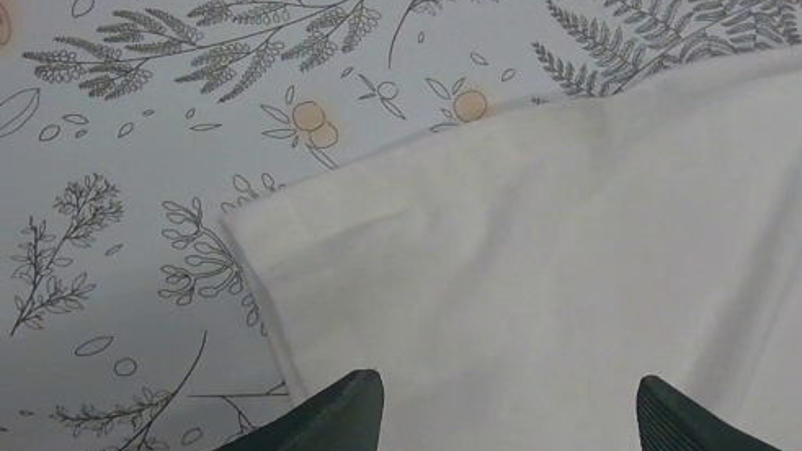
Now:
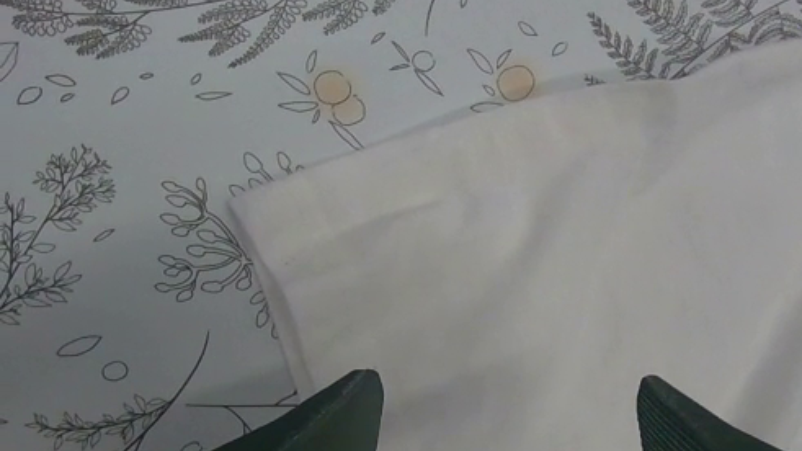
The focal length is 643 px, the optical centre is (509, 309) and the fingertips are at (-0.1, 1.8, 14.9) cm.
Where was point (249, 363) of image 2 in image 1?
[242, 358]
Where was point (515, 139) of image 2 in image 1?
[471, 155]
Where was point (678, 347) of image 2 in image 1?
[628, 335]
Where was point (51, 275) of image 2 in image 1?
[69, 285]
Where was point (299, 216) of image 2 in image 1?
[282, 228]
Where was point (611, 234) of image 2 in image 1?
[561, 236]
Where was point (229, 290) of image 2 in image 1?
[223, 294]
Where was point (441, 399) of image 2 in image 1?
[414, 389]
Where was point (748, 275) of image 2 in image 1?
[689, 269]
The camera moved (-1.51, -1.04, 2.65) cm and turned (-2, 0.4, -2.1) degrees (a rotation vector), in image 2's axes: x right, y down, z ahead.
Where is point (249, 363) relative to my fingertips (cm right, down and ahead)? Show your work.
Match in image 1: (242, 358)
Lens distortion: small
With the camera's turn undone = (242, 358) rotated by (2, -0.4, 2.1) degrees = (236, 326)
Parallax in y = 326 - 363 = -37 px
Pixels from centre = 326 - 309 = 17 px
Depth = (focal length * move down - pixels from centre * move ahead) / parallax = (643 * (-1.04) - 17 * 2.65) / (-37) = (-668.72 - 45.05) / (-37) = -713.77 / (-37) = 19.3 cm
Right of the camera = (x - centre x) * depth / focal length = (249 - 509) * 19.3 / 643 = -7.8 cm
Down from the camera = (y - centre y) * depth / focal length = (363 - 309) * 19.3 / 643 = 1.6 cm
From the fingertips = (right, down, depth) - fingertips = (-7.8, 1.6, 19.3) - (-0.1, 1.8, 14.9) = (-7.7, -0.2, 4.4) cm
Is that point where the fingertips would close? no
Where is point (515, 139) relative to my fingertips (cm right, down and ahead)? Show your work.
Match in image 1: (471, 155)
Lens distortion: small
With the camera's turn undone = (471, 155) rotated by (2, -0.4, 2.1) degrees = (472, 130)
Parallax in x = 472 - 515 = -43 px
Pixels from centre = 472 - 509 = -37 px
Depth = (focal length * move right - pixels from centre * move ahead) / parallax = (643 * (-1.51) - (-37) * 2.65) / (-43) = (-970.93 - (-98.05)) / (-43) = -872.88 / (-43) = 20.3 cm
Right of the camera = (x - centre x) * depth / focal length = (515 - 509) * 20.3 / 643 = 0.2 cm
Down from the camera = (y - centre y) * depth / focal length = (139 - 309) * 20.3 / 643 = -5.4 cm
From the fingertips = (right, down, depth) - fingertips = (0.2, -5.4, 20.3) - (-0.1, 1.8, 14.9) = (0.3, -7.2, 5.4) cm
Is that point where the fingertips would close? no
